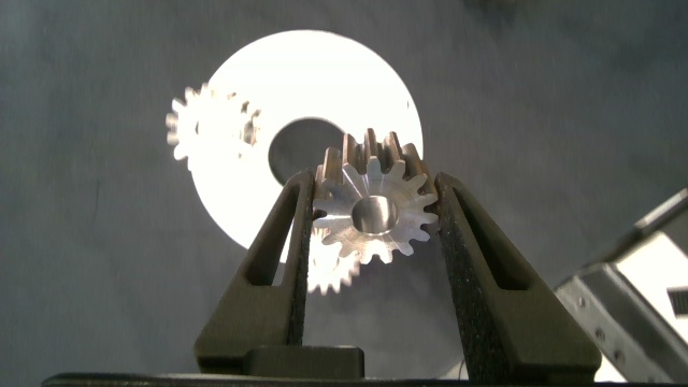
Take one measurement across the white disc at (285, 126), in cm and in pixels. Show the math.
Physical size ≈ 13.1 cm
Edges: (192, 175), (393, 70)
Size in the image = sqrt((393 - 192)^2 + (175 - 70)^2) = 227 px
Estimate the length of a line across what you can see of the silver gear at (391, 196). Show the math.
Physical size ≈ 3.8 cm
Edges: (316, 196), (436, 196)
Size in the image = 436 - 316 = 120 px
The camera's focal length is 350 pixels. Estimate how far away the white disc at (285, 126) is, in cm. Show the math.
Distance from the camera = focal length * physical size / size in the image = 350 * 13.1 / 227 = 20.2 cm
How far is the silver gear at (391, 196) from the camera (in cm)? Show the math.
Distance from the camera = focal length * physical size / size in the image = 350 * 3.8 / 120 = 11.1 cm
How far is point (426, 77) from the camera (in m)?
0.209
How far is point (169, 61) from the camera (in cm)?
18.8
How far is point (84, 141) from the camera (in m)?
0.194
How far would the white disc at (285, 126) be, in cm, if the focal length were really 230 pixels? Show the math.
Distance from the camera = focal length * physical size / size in the image = 230 * 13.1 / 227 = 13.3 cm
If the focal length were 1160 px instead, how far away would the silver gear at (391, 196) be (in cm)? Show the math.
Distance from the camera = focal length * physical size / size in the image = 1160 * 3.8 / 120 = 36.7 cm
